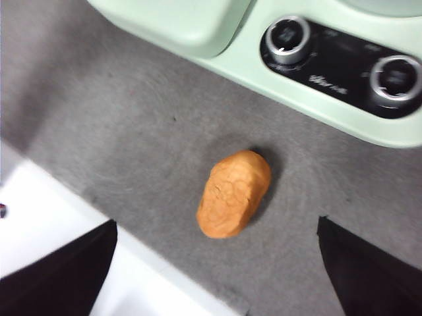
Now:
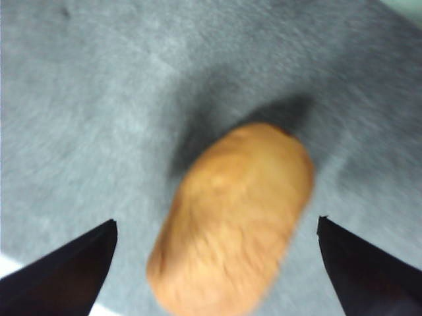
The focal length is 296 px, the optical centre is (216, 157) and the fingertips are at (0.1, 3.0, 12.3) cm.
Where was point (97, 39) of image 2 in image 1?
[185, 127]
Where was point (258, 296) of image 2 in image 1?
[240, 215]
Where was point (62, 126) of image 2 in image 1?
[167, 163]
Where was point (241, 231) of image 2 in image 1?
[232, 184]
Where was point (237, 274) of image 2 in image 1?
[231, 204]
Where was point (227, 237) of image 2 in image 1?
[227, 187]
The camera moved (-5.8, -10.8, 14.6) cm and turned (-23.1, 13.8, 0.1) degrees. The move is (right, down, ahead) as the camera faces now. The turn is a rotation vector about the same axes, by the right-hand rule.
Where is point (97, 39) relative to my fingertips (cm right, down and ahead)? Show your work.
In image 1: (185, 127)
Lens distortion: small
With the camera's turn undone = (185, 127) rotated by (23.1, -13.8, -0.1) degrees = (98, -13)
Disparity in y = -13 - 39 = -52 px
Pixels from centre = -13 - 157 = -170 px
Depth = (focal length * move down - pixels from centre * move ahead) / disparity = (296 * (-10.8) - (-170) * 14.6) / (-52) = (-3196.8 - (-2482)) / (-52) = -714.8 / (-52) = 13.7 cm
Right of the camera = (x - centre x) * depth / focal length = (97 - 216) * 13.7 / 296 = -5.5 cm
Down from the camera = (y - centre y) * depth / focal length = (39 - 157) * 13.7 / 296 = -5.5 cm
Offset = (right, down, depth) - fingertips = (-5.5, -5.5, 13.7) - (0.1, 3.0, 12.3) = (-5.6, -8.5, 1.4) cm
Would closing now pinch that exact spot? no
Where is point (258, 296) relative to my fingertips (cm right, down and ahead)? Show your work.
In image 1: (240, 215)
Lens distortion: small
With the camera's turn undone = (240, 215) rotated by (23.1, -13.8, -0.1) degrees = (167, 93)
Disparity in y = 93 - 296 = -203 px
Pixels from centre = 93 - 157 = -64 px
Depth = (focal length * move down - pixels from centre * move ahead) / disparity = (296 * (-10.8) - (-64) * 14.6) / (-203) = (-3196.8 - (-934.4)) / (-203) = -2262.4 / (-203) = 11.1 cm
Right of the camera = (x - centre x) * depth / focal length = (258 - 216) * 11.1 / 296 = 1.6 cm
Down from the camera = (y - centre y) * depth / focal length = (296 - 157) * 11.1 / 296 = 5.2 cm
Offset = (right, down, depth) - fingertips = (1.6, 5.2, 11.1) - (0.1, 3.0, 12.3) = (1.5, 2.2, -1.2) cm
Would closing now pinch that exact spot? maybe
